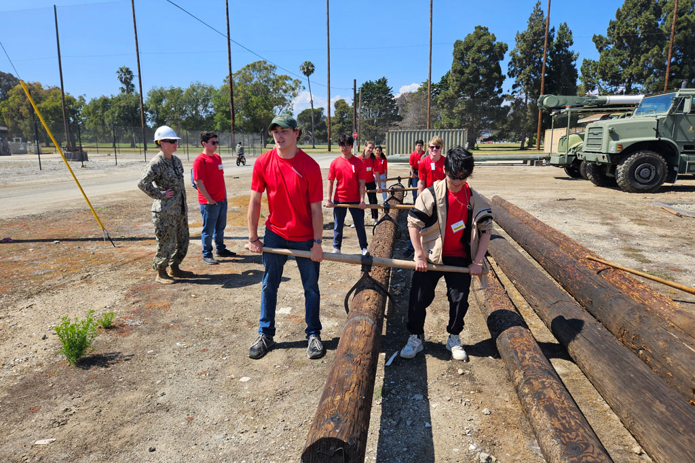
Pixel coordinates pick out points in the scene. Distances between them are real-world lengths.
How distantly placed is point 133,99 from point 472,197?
8180cm

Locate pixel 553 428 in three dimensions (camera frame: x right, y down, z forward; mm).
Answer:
(1124, 1078, 2299)

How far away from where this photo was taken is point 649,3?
4647 centimetres

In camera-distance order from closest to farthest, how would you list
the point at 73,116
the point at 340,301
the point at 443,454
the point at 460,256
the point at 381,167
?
the point at 443,454 < the point at 460,256 < the point at 340,301 < the point at 381,167 < the point at 73,116

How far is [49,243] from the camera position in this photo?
7.24m

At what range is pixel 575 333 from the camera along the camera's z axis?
135 inches

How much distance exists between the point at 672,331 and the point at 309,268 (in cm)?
283

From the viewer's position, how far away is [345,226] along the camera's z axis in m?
9.08

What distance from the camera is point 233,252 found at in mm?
6891

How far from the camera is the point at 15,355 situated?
364 centimetres

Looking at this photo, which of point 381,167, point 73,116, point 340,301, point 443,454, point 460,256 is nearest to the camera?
point 443,454

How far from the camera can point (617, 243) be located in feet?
23.5

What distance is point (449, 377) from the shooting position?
11.1 ft

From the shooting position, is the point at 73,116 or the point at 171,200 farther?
the point at 73,116

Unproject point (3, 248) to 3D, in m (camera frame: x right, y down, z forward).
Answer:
(-5.63, 0.28, 6.89)

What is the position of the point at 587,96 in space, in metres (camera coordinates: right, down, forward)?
(9.72, -5.47, 17.06)

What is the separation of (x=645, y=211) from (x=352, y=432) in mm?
10444

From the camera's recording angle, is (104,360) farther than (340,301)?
No

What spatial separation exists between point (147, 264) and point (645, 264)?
714cm

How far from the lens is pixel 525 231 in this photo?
6320 millimetres

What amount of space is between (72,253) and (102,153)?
4337 centimetres

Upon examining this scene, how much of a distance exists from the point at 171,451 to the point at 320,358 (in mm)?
1380

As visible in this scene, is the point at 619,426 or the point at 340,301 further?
the point at 340,301
